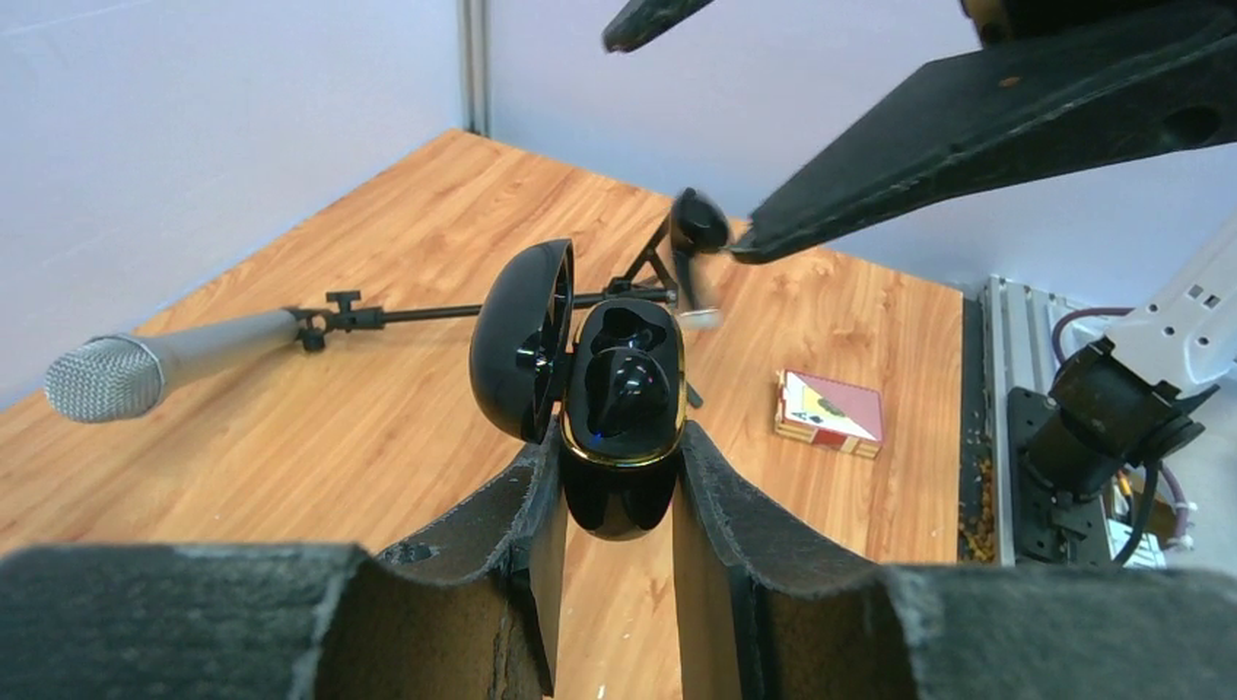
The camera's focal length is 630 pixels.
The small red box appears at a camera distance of 55 centimetres.
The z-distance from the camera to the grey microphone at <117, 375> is 33 centimetres.
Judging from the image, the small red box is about 9 centimetres long.
